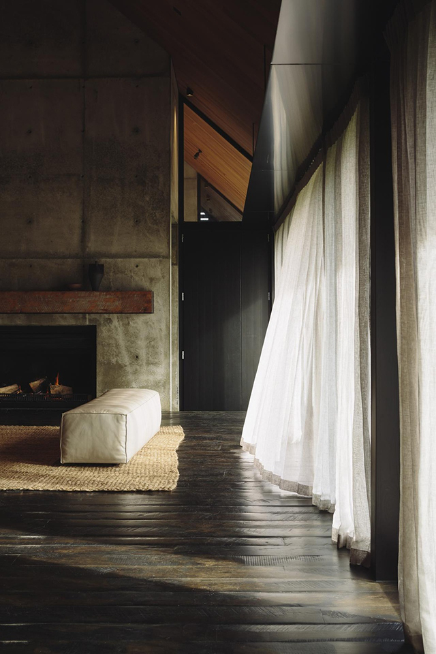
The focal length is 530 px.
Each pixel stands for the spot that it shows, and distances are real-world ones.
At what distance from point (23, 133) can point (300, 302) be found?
4.73 meters

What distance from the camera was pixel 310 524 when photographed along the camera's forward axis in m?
2.84

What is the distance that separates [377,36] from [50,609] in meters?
2.59

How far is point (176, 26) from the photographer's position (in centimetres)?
581

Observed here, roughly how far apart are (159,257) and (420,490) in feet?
17.6

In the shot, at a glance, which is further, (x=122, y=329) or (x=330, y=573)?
(x=122, y=329)

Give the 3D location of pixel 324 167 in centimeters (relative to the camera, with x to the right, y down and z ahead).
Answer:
(68, -101, 334)

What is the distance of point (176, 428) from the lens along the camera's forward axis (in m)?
5.65

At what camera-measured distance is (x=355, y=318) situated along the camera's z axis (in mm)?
2541

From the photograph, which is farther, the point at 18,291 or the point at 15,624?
the point at 18,291

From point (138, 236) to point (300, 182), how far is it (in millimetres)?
2915

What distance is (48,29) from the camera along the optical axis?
22.3ft

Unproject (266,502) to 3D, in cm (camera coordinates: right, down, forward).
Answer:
(30, 107, 321)

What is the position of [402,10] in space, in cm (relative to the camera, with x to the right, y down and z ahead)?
(67, -114, 189)

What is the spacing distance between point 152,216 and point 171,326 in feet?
4.69

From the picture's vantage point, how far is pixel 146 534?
2.66 meters

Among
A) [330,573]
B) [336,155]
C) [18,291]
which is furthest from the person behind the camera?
[18,291]

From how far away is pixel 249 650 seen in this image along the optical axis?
1688 mm

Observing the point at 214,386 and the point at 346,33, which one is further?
the point at 214,386

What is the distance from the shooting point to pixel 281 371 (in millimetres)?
4137

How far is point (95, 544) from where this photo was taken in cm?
254

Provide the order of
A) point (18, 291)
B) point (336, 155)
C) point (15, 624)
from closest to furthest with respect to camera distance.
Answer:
point (15, 624), point (336, 155), point (18, 291)

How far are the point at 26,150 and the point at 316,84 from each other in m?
5.11
